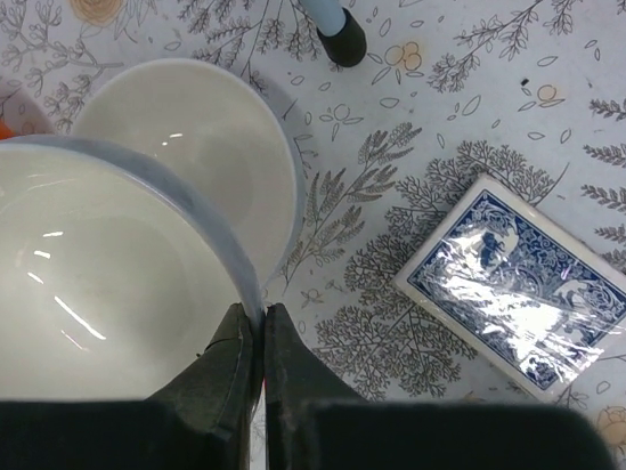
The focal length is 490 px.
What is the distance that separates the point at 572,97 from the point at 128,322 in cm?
21.7

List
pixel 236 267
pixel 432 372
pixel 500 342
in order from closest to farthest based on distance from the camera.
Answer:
pixel 236 267 → pixel 500 342 → pixel 432 372

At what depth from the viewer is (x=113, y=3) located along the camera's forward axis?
28.1 centimetres

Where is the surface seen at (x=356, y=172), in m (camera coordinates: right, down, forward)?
(0.021, -0.032, 0.260)

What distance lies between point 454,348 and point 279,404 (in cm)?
20.1

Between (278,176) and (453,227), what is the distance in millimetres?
88

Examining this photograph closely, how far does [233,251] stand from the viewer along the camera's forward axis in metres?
0.124

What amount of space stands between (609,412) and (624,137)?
5.05 inches

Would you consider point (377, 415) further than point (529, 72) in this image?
No

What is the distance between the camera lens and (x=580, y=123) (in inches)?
9.36

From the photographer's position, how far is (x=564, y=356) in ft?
0.754

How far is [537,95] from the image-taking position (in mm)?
240

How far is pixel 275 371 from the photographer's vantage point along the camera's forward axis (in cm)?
9.1

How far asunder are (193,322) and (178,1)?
0.633ft

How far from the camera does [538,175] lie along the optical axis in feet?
0.797

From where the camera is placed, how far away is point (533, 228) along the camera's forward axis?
0.228m

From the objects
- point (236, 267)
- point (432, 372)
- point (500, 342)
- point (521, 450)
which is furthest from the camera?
point (432, 372)

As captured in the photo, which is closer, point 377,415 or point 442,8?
point 377,415

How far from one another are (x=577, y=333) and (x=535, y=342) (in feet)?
0.057

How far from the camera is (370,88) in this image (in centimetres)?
25.5

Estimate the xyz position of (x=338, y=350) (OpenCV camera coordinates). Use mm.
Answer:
(13, 64, 271)

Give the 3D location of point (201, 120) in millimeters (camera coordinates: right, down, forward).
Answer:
(-59, -60, 255)
